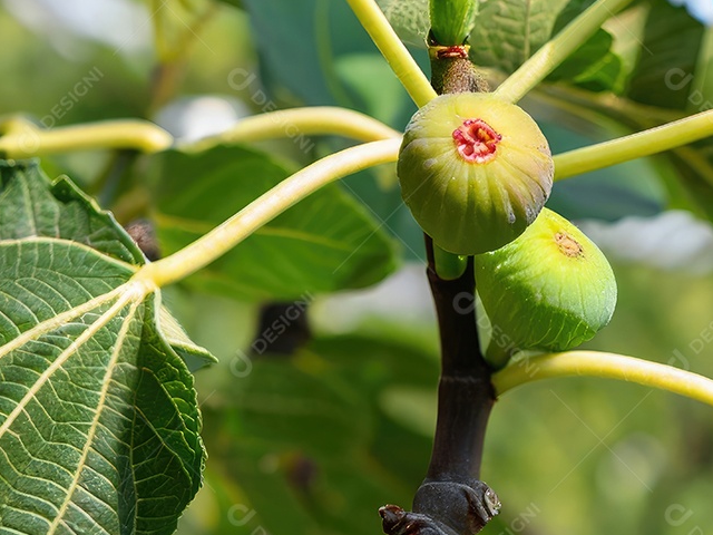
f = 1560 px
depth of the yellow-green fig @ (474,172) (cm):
35.6
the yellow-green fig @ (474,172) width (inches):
1.5
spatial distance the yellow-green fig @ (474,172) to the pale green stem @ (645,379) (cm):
7.7
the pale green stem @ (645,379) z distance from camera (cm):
39.3
